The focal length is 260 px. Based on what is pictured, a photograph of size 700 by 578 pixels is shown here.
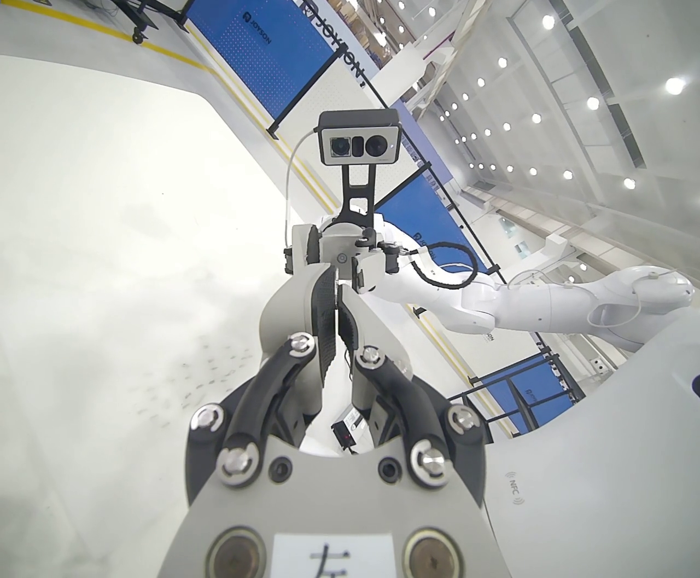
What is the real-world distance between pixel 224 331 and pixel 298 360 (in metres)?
0.288

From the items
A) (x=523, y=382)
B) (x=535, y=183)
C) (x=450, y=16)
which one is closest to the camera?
(x=523, y=382)

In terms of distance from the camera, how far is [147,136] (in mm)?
397

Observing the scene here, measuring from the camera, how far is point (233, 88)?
2622mm

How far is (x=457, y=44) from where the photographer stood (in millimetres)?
4492

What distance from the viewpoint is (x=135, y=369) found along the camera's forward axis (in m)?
0.234

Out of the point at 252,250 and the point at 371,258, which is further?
the point at 252,250

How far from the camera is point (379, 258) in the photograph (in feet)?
0.655

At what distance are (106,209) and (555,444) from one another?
60.6cm

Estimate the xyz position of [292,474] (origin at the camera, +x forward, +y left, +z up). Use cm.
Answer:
(5.8, 1.1, -4.2)

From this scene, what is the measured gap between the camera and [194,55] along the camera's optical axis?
2333 mm

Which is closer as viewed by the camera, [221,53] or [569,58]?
[221,53]

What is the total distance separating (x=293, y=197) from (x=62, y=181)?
2362 millimetres

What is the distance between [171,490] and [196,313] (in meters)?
0.179

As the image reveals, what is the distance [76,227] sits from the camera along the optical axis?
0.822ft

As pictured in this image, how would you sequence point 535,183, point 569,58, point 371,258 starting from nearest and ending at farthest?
1. point 371,258
2. point 569,58
3. point 535,183

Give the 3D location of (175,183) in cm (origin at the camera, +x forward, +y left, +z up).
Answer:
(39.8, 25.7, 16.4)

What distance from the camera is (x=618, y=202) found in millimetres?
4283

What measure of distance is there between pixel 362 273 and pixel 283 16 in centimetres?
339.2

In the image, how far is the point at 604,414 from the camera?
11.23 inches

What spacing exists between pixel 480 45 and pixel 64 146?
6905 mm

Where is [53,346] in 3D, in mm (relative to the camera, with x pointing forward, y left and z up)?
(195, 232, -46)

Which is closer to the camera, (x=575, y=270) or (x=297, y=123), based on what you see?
(x=297, y=123)
